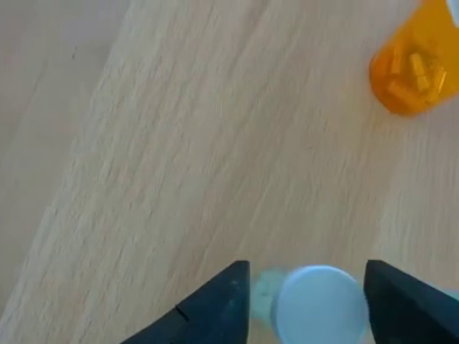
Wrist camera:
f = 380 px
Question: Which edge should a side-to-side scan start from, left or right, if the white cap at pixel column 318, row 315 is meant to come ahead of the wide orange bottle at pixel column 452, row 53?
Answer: Left

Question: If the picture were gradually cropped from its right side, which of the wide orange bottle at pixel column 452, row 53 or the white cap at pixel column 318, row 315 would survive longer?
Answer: The white cap

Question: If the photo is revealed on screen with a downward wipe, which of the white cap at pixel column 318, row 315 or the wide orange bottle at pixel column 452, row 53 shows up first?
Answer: The wide orange bottle

